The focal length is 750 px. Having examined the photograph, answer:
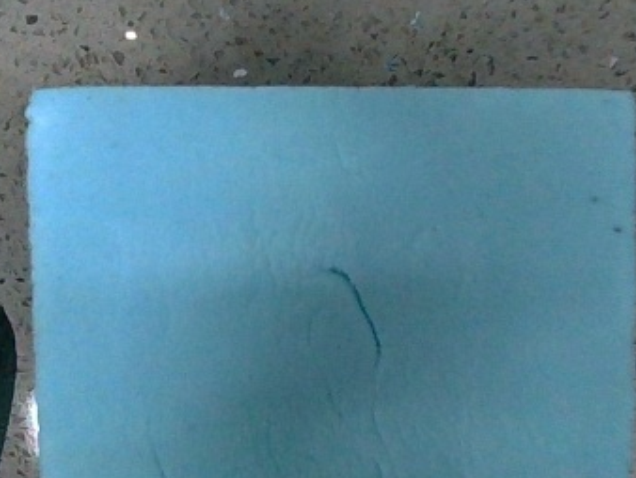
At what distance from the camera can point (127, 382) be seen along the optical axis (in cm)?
6.9

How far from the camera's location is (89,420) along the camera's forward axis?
6.8cm

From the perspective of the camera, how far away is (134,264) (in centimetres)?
7.0

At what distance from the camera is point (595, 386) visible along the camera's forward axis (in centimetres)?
7.5

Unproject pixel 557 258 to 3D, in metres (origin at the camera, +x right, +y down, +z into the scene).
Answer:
(0.023, 0.002, 0.075)

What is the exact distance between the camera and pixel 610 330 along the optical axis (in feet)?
0.248

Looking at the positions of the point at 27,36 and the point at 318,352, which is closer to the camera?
the point at 318,352

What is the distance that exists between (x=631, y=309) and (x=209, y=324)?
4.1 centimetres

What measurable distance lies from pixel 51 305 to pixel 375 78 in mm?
136

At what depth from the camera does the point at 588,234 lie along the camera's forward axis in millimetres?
76

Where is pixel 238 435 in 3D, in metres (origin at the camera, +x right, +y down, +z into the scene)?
(-0.008, 0.018, 0.071)

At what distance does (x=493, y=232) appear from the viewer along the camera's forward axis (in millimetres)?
74

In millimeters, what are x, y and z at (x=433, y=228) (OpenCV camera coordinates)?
(11, -1, 73)

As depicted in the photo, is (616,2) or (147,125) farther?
(616,2)

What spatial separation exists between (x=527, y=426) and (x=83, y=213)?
4.7cm

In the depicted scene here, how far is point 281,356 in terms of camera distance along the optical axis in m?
0.071

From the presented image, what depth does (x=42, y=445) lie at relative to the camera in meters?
0.067

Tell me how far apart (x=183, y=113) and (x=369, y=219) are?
0.067ft

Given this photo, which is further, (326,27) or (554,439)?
(326,27)

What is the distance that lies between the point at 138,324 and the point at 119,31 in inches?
5.17

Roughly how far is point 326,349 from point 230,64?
12.7 centimetres
